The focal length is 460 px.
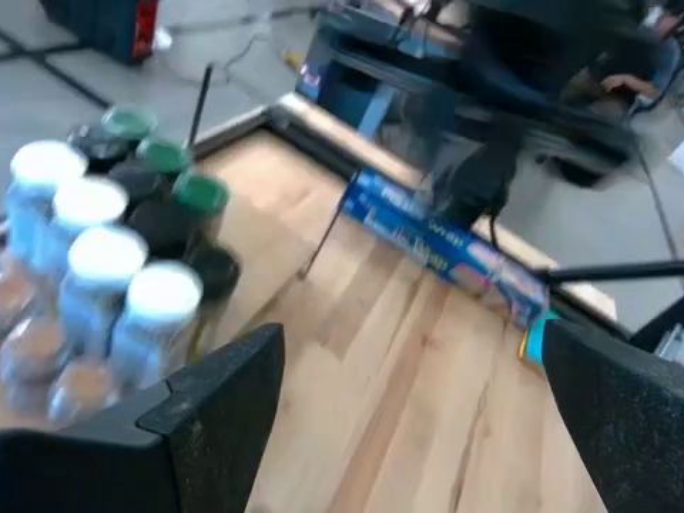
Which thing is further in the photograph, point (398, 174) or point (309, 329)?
point (398, 174)

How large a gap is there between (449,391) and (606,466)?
19.86 inches

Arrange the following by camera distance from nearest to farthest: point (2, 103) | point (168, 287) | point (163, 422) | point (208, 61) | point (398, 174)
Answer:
point (163, 422) < point (168, 287) < point (398, 174) < point (2, 103) < point (208, 61)

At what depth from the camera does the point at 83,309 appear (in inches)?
13.07

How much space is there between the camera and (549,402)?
61.3 centimetres

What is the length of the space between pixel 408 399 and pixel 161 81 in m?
2.413

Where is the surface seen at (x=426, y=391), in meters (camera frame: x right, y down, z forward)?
(0.102, 0.161, 0.545)

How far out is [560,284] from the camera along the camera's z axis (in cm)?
72.7

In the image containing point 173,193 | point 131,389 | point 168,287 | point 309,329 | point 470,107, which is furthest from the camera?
point 309,329

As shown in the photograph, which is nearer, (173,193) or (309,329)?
(173,193)

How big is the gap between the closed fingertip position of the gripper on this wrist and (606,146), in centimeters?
19.8

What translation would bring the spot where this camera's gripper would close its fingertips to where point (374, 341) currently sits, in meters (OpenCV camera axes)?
(0.024, 0.085, 0.459)

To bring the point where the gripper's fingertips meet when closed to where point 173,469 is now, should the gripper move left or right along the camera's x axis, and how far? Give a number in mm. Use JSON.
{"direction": "left", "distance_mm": 38}

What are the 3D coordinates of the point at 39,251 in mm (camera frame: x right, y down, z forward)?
(-232, -4, 364)

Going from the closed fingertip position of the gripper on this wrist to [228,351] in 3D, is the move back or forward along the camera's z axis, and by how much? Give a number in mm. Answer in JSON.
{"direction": "back", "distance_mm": 20}

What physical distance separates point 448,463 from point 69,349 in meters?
0.375

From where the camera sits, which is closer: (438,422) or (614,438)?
(614,438)

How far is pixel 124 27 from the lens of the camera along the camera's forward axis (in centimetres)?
229.3

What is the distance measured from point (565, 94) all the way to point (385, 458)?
0.373 metres

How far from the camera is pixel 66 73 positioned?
2.161 m

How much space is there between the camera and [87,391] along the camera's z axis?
0.300m

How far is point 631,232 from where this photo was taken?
3.434m

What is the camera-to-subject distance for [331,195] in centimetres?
75.3

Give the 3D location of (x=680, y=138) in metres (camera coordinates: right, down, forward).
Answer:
(3.989, -1.385, 5.189)

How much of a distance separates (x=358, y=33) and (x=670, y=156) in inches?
238.59

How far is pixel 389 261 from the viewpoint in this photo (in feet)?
2.280

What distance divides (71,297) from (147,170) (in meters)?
0.120
